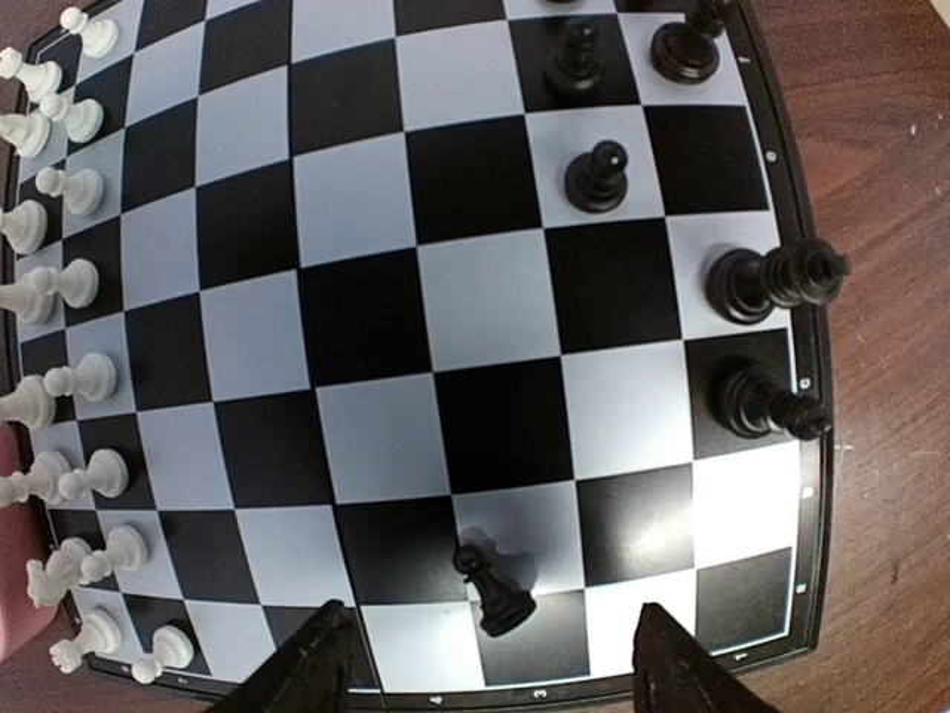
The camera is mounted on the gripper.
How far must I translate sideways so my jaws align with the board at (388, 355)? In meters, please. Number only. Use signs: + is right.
-0.027

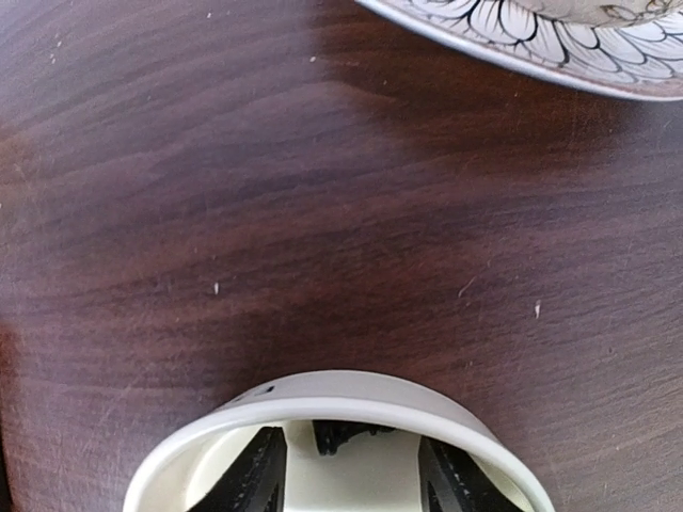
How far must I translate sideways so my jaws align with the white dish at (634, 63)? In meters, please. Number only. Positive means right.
0.109

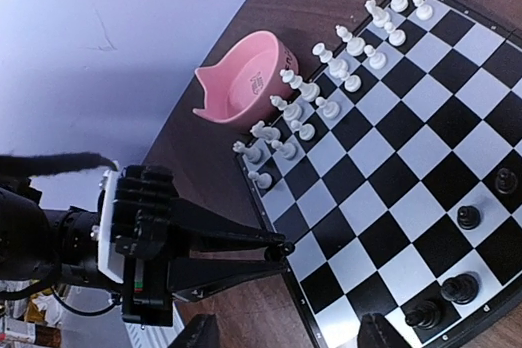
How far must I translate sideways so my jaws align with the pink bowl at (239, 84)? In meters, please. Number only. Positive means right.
-0.061

